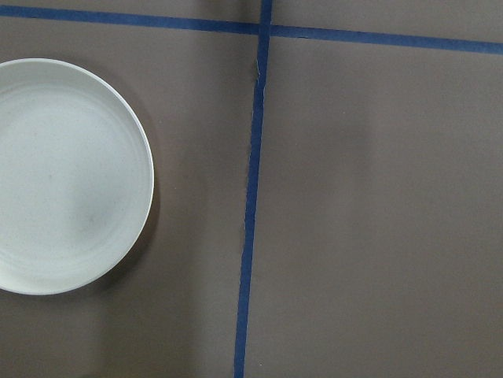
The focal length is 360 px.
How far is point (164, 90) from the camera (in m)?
0.335
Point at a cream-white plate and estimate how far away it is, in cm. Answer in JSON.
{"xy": [66, 177], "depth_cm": 33.7}
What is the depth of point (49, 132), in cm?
33.4
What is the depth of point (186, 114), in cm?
33.6
